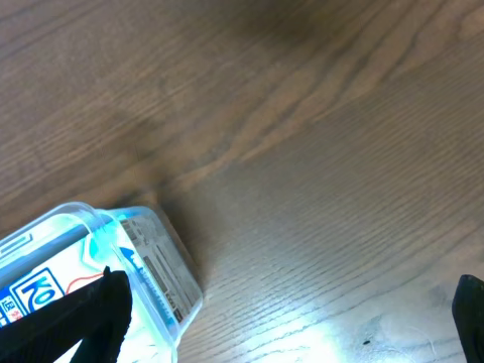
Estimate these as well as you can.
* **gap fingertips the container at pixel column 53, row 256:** 27.8cm.
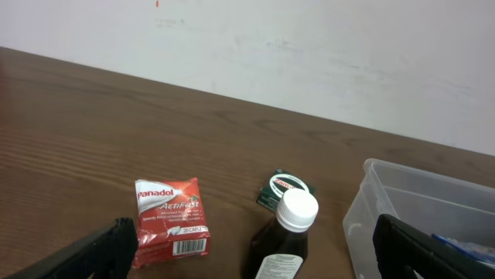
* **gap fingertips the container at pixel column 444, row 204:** 34.4cm.
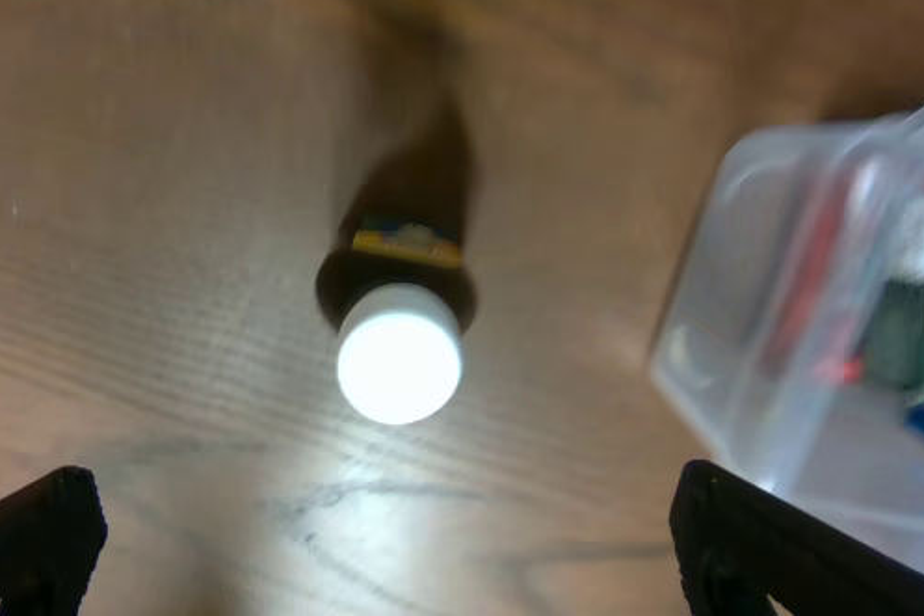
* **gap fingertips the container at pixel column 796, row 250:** 23.5cm.
